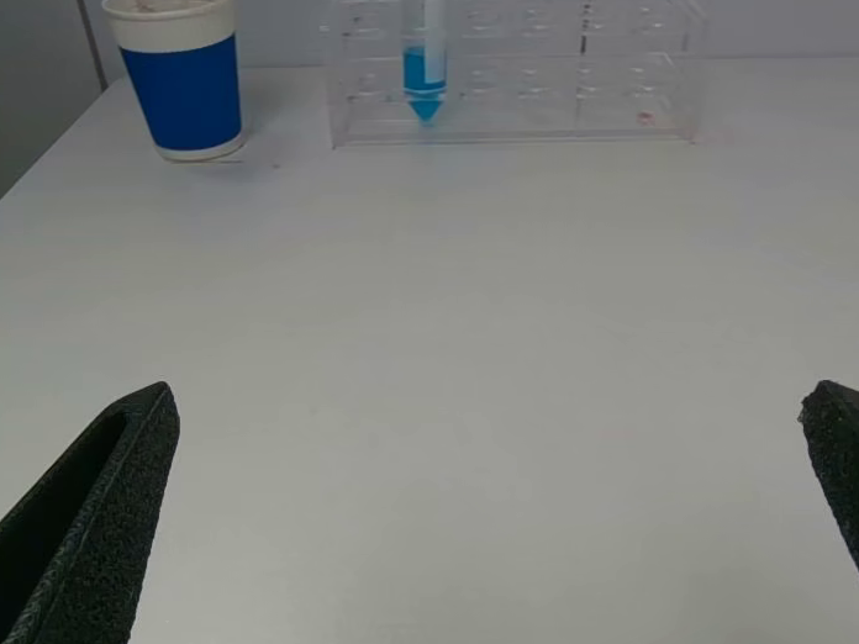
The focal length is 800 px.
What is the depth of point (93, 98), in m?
0.714
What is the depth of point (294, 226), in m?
0.447
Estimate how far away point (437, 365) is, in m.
0.342
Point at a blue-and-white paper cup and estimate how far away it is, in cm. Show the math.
Position in the image: (177, 42)
Edge pixels: (129, 77), (238, 70)
Size in pixels = √((238 - 129)² + (77 - 70)²) = 109 px
Physical size ≈ 6.6 cm
Depth = focal length · physical size / size in pixels = 800 · 6.6 / 109 = 48.4 cm
